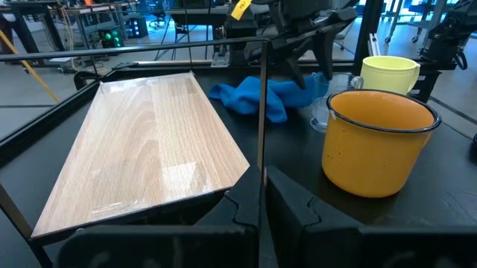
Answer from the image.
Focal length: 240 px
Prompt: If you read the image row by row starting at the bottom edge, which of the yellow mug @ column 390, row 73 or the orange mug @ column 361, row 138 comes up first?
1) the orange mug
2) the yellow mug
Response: 1

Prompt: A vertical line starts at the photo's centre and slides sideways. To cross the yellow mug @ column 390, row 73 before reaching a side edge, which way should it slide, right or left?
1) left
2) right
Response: 2

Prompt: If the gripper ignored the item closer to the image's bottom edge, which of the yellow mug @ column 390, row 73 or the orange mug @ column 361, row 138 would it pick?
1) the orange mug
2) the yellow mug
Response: 2

